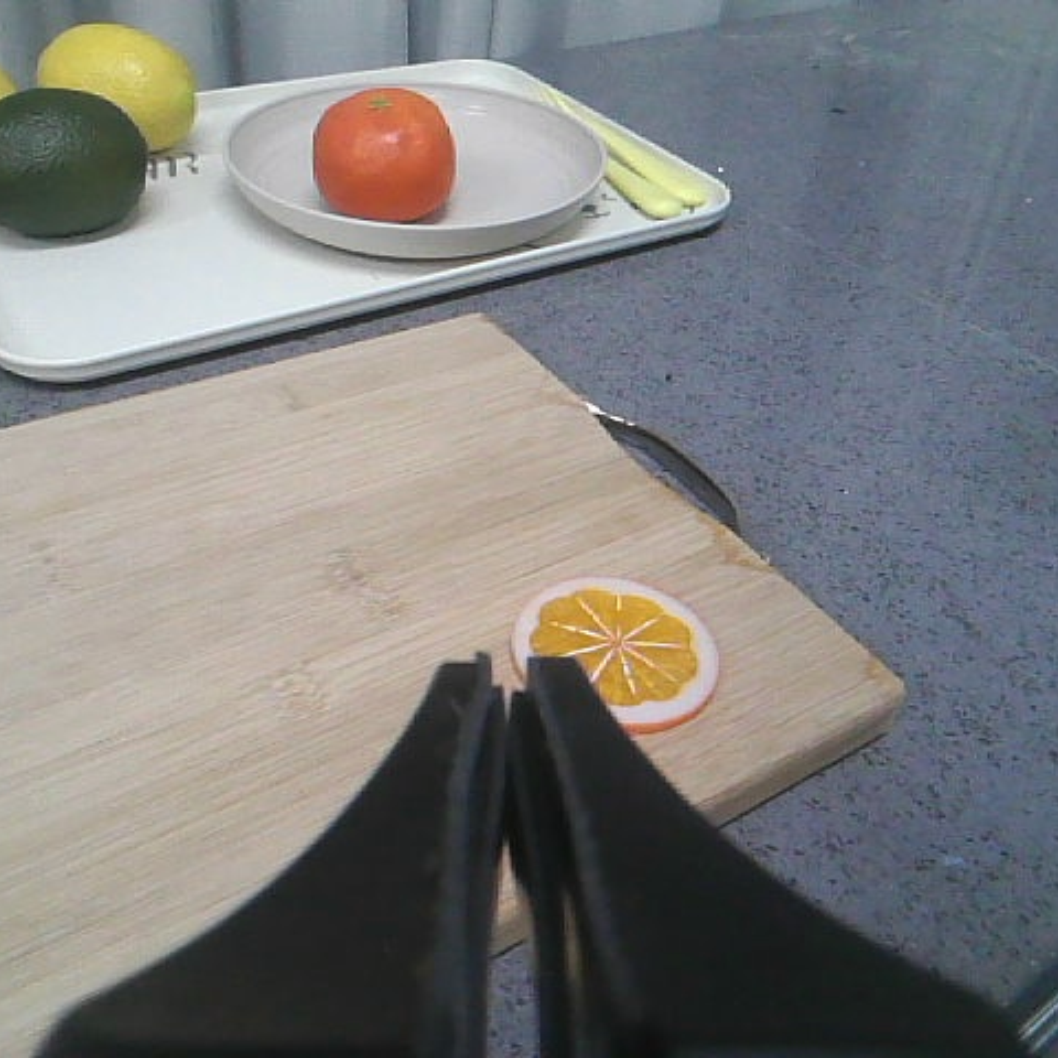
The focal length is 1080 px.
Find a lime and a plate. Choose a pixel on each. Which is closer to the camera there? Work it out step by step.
Lime: pixel (47, 164), depth ≈ 47.8 cm
Plate: pixel (532, 164), depth ≈ 62.0 cm
Comparison: 47.8 < 62.0
Answer: lime
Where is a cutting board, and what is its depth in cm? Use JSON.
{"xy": [120, 640], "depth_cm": 30.5}
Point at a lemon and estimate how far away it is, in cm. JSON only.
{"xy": [115, 60], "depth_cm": 55.6}
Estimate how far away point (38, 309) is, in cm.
46.6
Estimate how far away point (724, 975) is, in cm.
6.4
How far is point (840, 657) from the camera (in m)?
0.314
